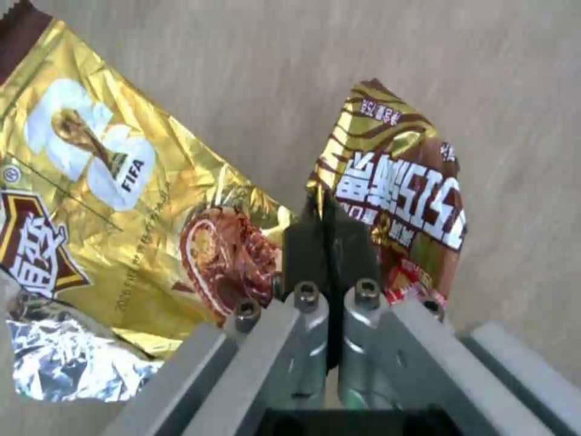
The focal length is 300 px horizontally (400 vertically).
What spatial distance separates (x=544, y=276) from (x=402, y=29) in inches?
6.81

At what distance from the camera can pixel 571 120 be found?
0.23 metres

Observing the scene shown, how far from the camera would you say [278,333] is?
0.251ft

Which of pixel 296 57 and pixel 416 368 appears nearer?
pixel 416 368

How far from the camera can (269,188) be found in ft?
0.67

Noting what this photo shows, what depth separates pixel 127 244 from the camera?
0.15m

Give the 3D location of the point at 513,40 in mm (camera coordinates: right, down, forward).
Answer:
(186, -112, 245)

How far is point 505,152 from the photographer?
0.725ft

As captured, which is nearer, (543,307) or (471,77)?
(543,307)

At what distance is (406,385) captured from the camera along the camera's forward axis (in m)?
0.08

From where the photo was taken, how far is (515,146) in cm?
22.3

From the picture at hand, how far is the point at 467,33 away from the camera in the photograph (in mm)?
243

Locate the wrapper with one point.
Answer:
[121, 200]

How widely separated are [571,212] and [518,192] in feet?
0.12

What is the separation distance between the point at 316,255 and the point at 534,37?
0.27 m

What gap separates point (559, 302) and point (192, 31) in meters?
0.30

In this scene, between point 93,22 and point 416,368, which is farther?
point 93,22

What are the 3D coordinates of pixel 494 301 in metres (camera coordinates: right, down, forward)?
(0.136, 0.041, 0.196)
